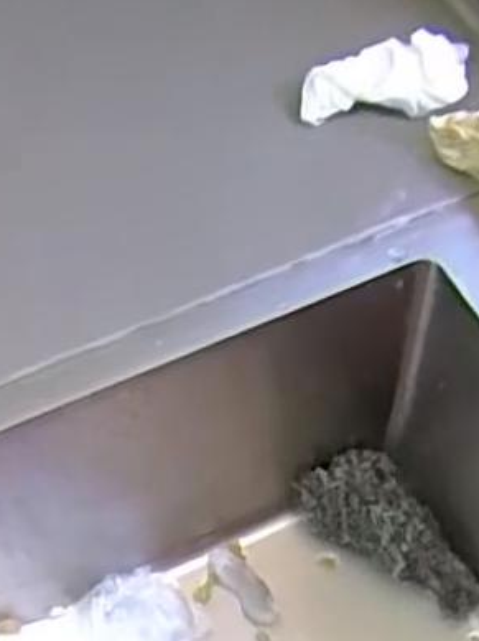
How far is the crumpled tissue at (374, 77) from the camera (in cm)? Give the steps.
Edges: (302, 86), (467, 74)
True span ≈ 8.4 cm
Span in pixels = √((467 − 302)² + (86 − 74)²) = 165 px
Focal length ≈ 1060 px
Distance from the camera = focal length × true span ÷ span in pixels = 1060 × 8.4 ÷ 165 = 54.0 cm
